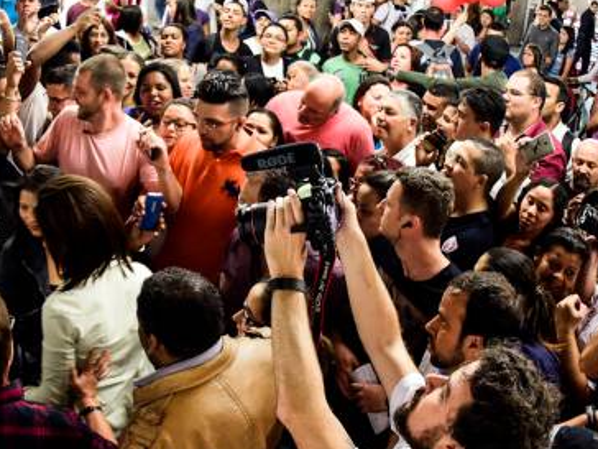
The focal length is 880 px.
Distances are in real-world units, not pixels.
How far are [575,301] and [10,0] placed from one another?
8701 mm

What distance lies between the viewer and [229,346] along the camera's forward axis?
2.29 metres

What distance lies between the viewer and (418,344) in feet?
10.8

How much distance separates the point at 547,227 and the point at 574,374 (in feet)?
3.37

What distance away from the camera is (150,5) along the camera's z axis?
16522 mm

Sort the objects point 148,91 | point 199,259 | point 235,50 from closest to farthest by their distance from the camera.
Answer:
point 199,259 < point 148,91 < point 235,50

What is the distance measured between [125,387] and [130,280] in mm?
333

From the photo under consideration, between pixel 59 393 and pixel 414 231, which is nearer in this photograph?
pixel 59 393

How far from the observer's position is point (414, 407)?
80.7 inches

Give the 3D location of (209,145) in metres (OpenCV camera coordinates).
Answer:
(-0.41, -0.36, 3.96)

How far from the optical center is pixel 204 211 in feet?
13.1

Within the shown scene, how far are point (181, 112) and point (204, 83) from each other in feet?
1.73

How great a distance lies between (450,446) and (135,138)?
270cm

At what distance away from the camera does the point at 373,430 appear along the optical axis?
3.00 metres

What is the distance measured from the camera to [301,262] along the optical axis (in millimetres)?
2320

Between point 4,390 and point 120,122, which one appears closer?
point 4,390

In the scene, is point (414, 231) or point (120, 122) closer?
point (414, 231)

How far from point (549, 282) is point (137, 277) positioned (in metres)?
1.81

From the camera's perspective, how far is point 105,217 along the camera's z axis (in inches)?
106

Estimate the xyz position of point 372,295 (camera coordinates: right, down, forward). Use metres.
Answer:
(0.22, 0.21, 2.64)

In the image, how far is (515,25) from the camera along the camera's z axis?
19.6 meters

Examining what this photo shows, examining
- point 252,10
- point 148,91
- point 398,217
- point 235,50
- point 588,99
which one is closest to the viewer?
point 398,217

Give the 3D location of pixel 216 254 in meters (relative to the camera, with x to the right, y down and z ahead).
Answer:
(-0.38, 0.13, 4.02)
